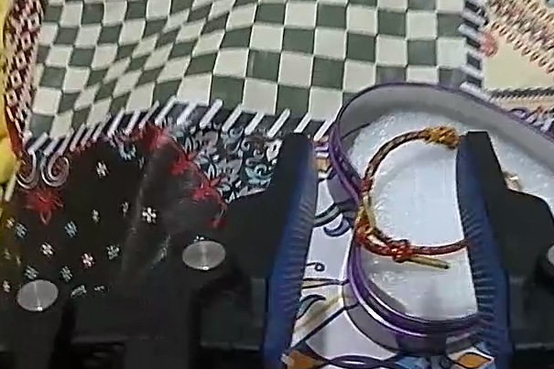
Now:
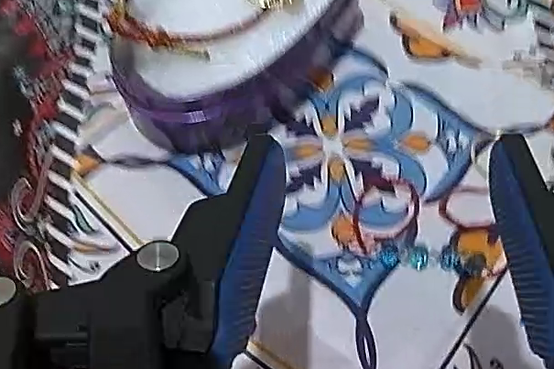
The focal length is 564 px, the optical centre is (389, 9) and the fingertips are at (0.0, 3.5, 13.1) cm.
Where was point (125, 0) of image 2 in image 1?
[370, 208]
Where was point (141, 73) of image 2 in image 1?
[377, 283]
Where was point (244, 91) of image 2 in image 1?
[494, 309]
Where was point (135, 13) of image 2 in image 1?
[380, 225]
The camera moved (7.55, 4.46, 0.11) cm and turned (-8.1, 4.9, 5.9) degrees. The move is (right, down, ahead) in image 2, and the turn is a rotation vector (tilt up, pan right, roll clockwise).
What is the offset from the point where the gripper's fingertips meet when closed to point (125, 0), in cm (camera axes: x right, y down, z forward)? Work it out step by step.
Same point in image 1: (370, 208)
Lens distortion: too large to triangulate
Estimated depth ≈ 18.4 cm
Right of the camera ≈ -9.3 cm
Down from the camera ≈ -0.3 cm
Offset = (right, down, depth) - fingertips = (-9.3, -0.3, 18.4) - (0.0, 3.5, 13.1) = (-9.3, -3.8, 5.3) cm
Between the fingers? no
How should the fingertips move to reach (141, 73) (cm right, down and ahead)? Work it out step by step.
Same point in image 1: (377, 283)
Lens distortion: too large to triangulate
Estimated depth ≈ 17.6 cm
Right of the camera ≈ -8.4 cm
Down from the camera ≈ 2.2 cm
Offset = (right, down, depth) - fingertips = (-8.4, 2.2, 17.6) - (0.0, 3.5, 13.1) = (-8.4, -1.3, 4.5) cm
Between the fingers? no
